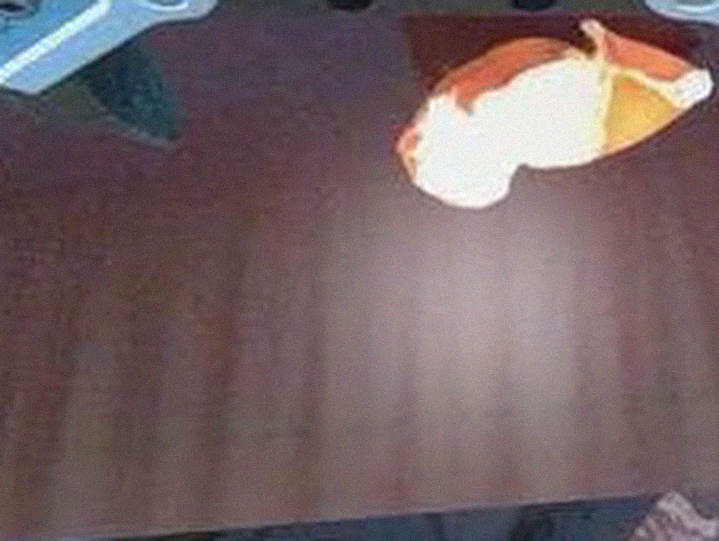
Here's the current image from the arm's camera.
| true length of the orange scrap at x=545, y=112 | 5.4cm |
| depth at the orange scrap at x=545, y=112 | 22.3cm |
